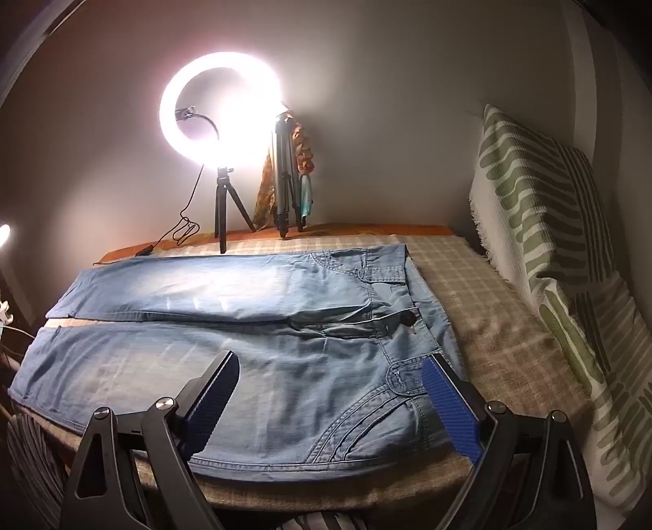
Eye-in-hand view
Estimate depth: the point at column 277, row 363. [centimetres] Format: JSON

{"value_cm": 30.0}

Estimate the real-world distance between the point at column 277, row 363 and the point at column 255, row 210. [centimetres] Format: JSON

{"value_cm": 45.3}

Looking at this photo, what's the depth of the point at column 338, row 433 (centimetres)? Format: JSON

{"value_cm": 22.1}

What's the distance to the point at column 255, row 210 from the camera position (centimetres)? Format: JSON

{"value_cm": 62.6}

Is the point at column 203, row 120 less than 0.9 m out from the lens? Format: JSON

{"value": true}

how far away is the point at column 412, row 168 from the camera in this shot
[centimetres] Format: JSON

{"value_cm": 59.8}

